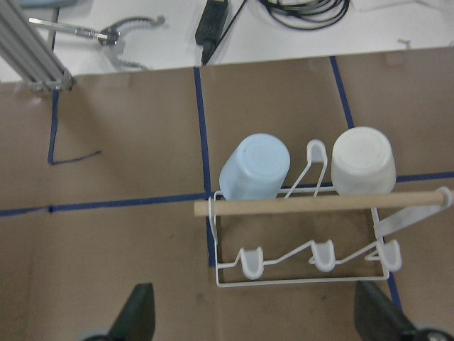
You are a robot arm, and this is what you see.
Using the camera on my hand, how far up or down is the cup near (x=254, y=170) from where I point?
Up: 38 millimetres
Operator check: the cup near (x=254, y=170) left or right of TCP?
Right
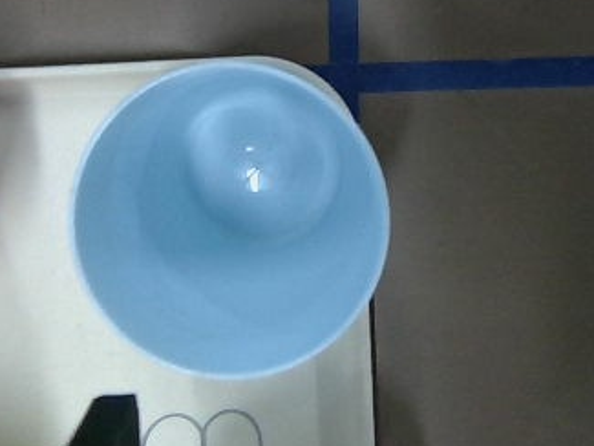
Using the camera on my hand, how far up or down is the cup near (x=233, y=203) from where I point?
Up: 11 millimetres
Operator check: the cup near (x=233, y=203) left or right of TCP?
Left
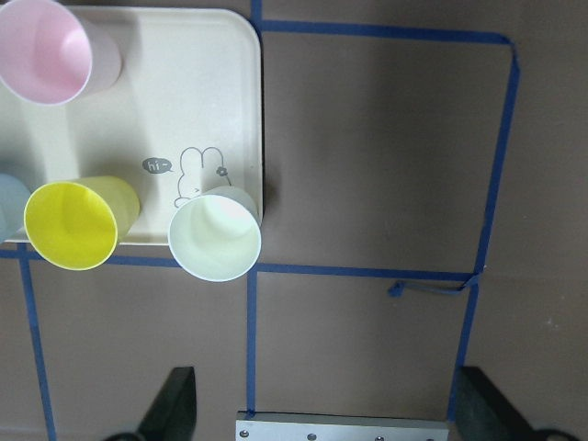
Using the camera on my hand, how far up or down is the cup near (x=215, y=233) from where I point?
Up: 14 millimetres
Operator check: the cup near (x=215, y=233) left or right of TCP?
Left
